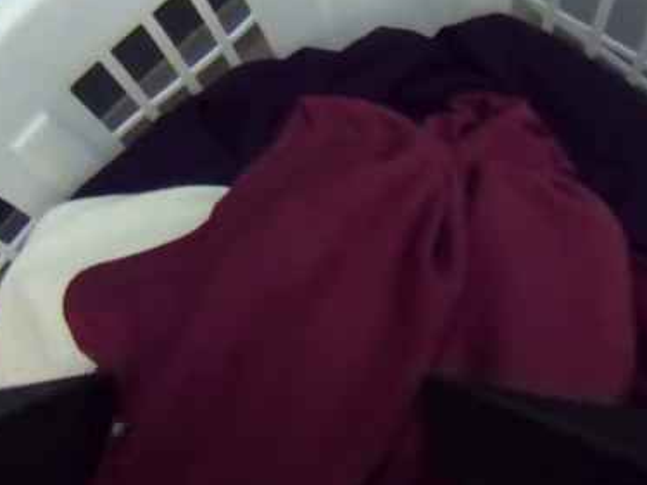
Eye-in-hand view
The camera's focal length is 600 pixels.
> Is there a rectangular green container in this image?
No
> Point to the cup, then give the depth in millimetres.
I don't see any cup in this image.
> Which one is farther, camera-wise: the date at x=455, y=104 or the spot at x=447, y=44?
I don't see the date anywhere in the frame.
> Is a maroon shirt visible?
Yes
